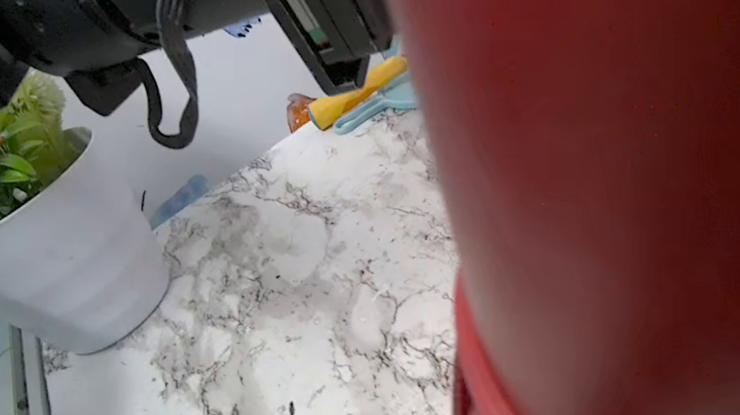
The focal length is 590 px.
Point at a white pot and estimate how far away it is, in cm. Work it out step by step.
Pixel: (64, 267)
Edges: (16, 211), (113, 342)
Size in the image = sqrt((113 - 16)**2 + (342 - 211)**2) = 163 px
Actual size ~ 10.7 cm
Distance from the camera = focal length * actual size / size in the image = 590 * 10.7 / 163 = 38.7 cm
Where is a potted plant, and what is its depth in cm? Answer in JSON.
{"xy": [29, 227], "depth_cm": 35.2}
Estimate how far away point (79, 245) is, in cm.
37.8
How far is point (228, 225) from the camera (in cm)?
49.3
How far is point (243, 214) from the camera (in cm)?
49.8
